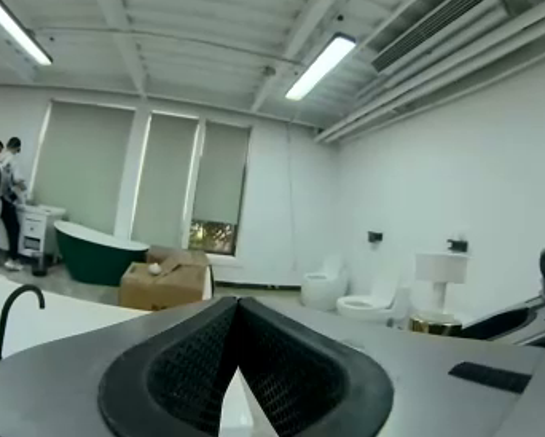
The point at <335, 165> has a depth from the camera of 13.1 ft.
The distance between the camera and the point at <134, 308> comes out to 6.0 ft.
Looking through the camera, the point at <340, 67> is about 7.7 ft away.
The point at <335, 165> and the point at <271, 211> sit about 4.5 ft from each other.
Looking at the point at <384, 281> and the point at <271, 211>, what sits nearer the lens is the point at <384, 281>.
